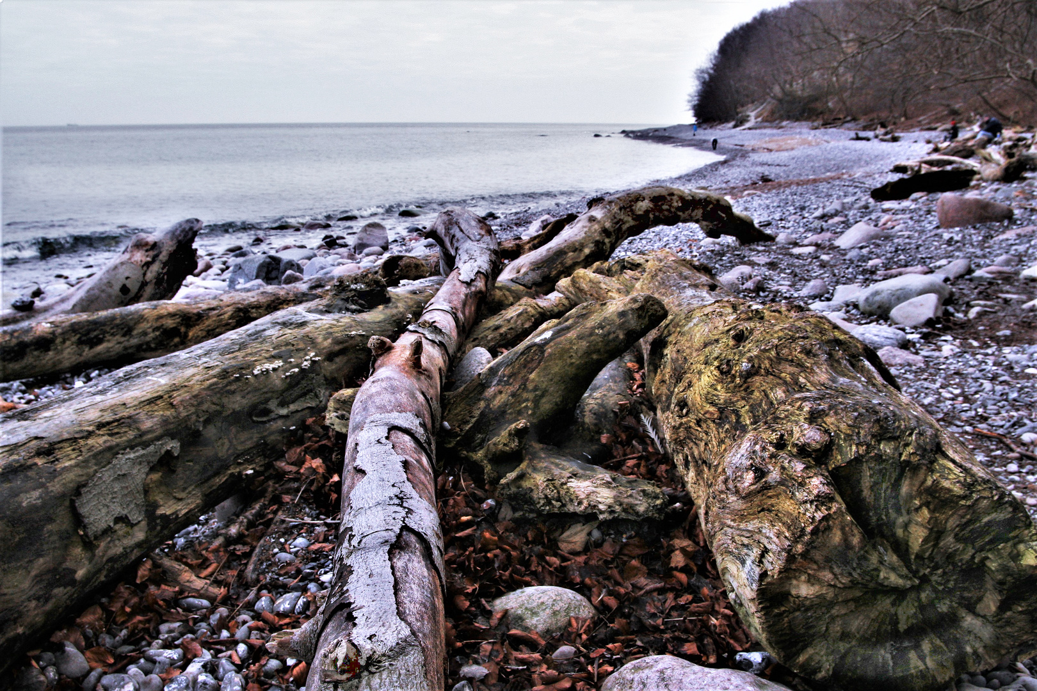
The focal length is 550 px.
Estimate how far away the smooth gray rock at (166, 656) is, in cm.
215.0
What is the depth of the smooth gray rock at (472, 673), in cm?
196.4
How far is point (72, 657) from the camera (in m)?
2.078
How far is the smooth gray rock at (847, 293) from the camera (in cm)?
611.3
